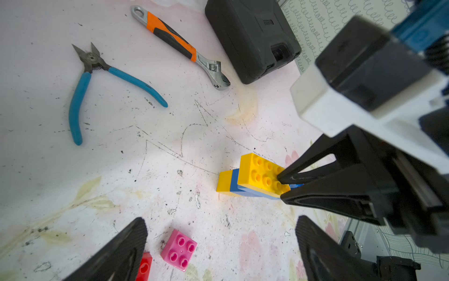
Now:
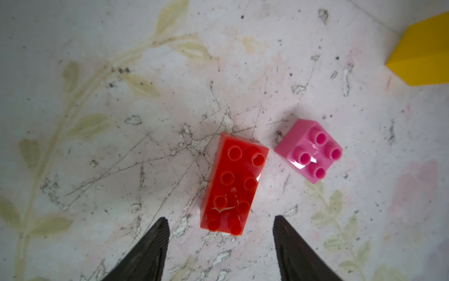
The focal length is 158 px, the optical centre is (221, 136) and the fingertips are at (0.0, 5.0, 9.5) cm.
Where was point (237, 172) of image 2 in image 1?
out of view
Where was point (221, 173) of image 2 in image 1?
out of view
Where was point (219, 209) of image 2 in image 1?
out of view
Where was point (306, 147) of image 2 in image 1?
[175, 248]
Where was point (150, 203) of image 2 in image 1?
out of view
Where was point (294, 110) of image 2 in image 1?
[171, 224]
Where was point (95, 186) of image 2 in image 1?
out of view
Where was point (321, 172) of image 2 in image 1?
[186, 262]
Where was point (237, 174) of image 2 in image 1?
out of view
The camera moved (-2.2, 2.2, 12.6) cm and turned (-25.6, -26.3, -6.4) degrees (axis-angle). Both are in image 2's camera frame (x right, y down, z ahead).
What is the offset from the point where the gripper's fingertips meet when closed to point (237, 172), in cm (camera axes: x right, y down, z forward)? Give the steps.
Match in image 1: out of view, so can't triangulate
Depth ~ 10.6 cm
Right of the camera ~ 1.1 cm
Down from the camera ~ 2.2 cm
Offset = (right, down, depth) - fingertips = (1.1, 2.2, 10.6) - (0.0, 5.0, 9.5) = (1.1, -2.8, 1.1) cm
Is that point where the fingertips would close? no
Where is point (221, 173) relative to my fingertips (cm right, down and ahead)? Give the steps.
Match in image 1: out of view, so can't triangulate
Depth ~ 10.3 cm
Right of the camera ~ 0.0 cm
Down from the camera ~ 2.2 cm
Offset = (right, down, depth) - fingertips = (0.0, 2.2, 10.3) - (0.0, 5.0, 9.5) = (0.0, -2.8, 0.8) cm
Is that point where the fingertips would close? no
